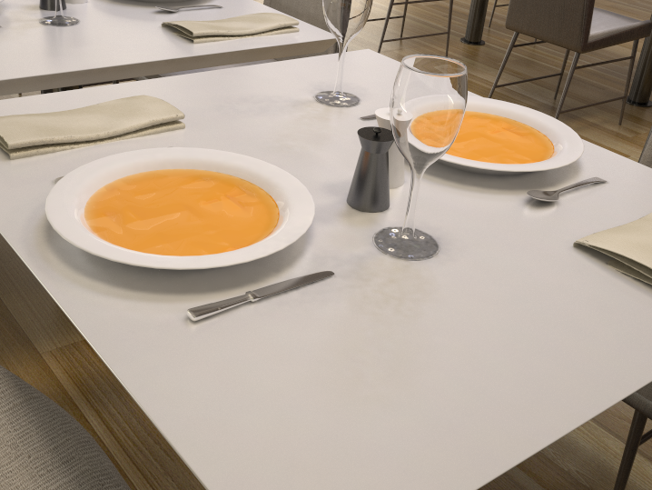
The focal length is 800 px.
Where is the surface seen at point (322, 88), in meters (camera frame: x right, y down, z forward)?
(-0.01, -0.29, 1.49)

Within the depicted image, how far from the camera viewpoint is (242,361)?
771 millimetres

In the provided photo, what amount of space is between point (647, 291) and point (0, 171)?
84cm

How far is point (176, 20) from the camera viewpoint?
181 centimetres

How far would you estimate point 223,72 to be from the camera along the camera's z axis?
1520 millimetres

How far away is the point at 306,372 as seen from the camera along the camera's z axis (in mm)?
765

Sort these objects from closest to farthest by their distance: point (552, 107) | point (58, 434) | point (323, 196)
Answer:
point (58, 434) < point (323, 196) < point (552, 107)

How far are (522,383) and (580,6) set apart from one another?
2776 mm

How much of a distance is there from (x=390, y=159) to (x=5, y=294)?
1.41 meters

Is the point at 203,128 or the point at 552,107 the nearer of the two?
the point at 203,128

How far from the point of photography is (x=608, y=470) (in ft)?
5.81

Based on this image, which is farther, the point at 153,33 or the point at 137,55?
the point at 153,33

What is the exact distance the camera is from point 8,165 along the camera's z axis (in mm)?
1093

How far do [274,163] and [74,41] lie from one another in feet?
2.21

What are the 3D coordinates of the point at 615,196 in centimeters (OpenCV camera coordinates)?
(42, -7, 118)

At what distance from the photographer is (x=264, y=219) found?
0.98 m

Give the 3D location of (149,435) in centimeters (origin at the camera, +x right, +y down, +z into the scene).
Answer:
(-38, 41, 174)

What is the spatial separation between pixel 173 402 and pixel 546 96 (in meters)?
3.65

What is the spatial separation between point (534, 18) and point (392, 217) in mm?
2639

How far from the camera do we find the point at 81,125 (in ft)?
3.92

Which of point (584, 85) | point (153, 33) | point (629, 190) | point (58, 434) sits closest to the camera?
point (58, 434)

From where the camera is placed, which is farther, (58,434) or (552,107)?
(552,107)

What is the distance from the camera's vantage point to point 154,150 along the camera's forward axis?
1098 millimetres
